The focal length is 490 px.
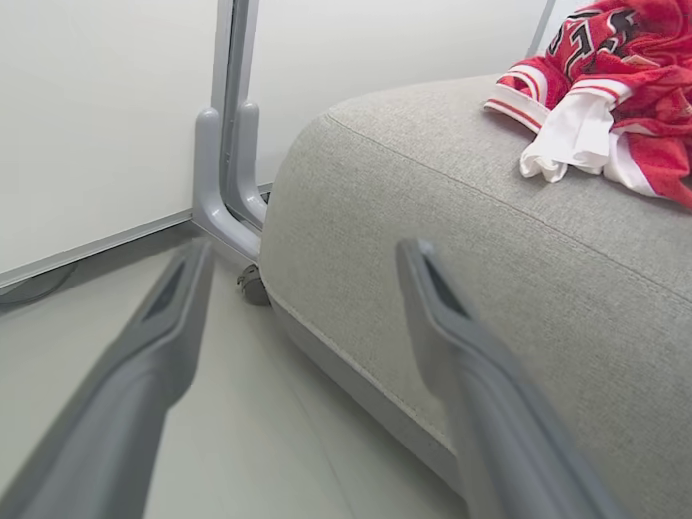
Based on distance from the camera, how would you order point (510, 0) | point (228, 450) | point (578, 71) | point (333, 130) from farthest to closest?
point (510, 0) > point (228, 450) > point (333, 130) > point (578, 71)

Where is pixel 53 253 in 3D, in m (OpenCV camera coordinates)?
(-0.374, -0.007, 0.603)

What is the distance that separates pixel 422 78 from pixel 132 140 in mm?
699

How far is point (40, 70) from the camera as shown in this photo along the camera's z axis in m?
0.475

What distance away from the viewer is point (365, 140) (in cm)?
45.2

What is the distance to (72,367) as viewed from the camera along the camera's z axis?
57.4 centimetres

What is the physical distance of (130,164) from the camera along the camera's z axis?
0.625 m

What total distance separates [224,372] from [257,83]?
1.411 ft

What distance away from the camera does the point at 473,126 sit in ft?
1.462

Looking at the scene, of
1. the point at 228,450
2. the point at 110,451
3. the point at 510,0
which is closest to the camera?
the point at 110,451

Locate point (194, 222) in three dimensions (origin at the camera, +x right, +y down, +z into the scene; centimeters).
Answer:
(-24.4, -6.0, 77.3)

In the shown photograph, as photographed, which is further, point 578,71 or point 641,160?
point 578,71

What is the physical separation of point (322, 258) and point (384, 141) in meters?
0.131

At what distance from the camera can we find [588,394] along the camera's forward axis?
1.131ft

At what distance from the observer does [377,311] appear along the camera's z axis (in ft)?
1.503

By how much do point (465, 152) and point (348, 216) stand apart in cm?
11.8

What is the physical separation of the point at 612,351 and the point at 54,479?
0.344m

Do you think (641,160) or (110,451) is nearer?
(110,451)

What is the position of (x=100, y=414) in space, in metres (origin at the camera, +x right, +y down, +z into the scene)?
(-0.034, 0.021, 0.066)

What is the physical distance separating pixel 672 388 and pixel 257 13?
639 millimetres

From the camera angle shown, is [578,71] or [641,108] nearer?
[641,108]

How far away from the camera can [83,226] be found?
2.027 feet

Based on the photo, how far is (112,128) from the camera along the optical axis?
0.575 m
